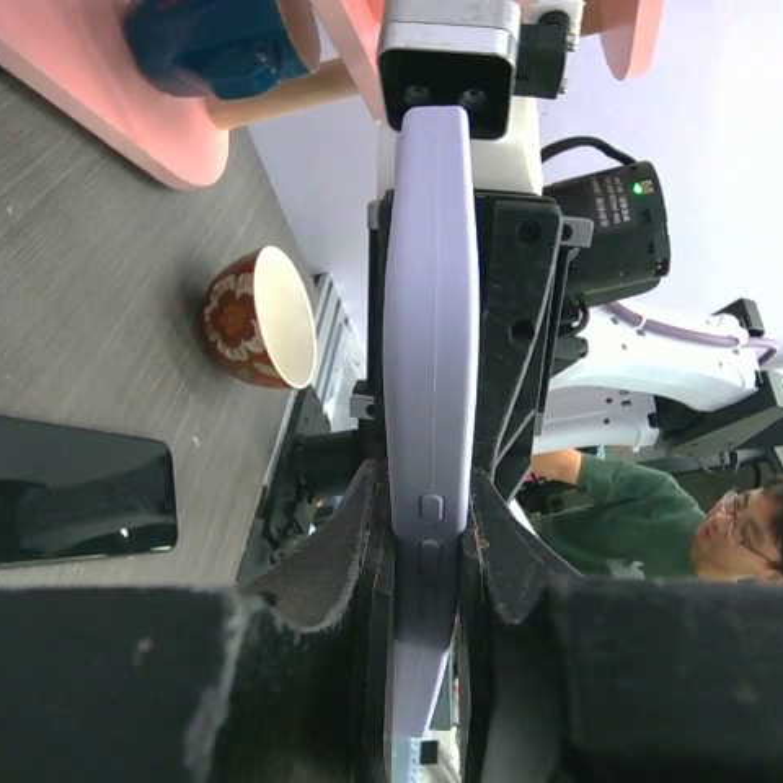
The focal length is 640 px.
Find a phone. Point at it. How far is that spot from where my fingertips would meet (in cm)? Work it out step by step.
Where the fingertips would meet: pixel (424, 473), depth ≈ 14.9 cm
Phone: pixel (48, 493), depth ≈ 31.9 cm
Forward = object depth - fingertip depth = 31.9 - 14.9 = 17.0 cm
Right of the fingertips ≈ -19.3 cm
Down from the fingertips ≈ 3.1 cm
Distance = sqrt(forward^2 + right^2 + down^2) = sqrt(17.0^2 + (-19.3)^2 + 3.1^2) = 25.9 cm
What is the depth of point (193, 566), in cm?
43.7
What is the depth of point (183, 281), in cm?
49.2
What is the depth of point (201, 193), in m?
0.544
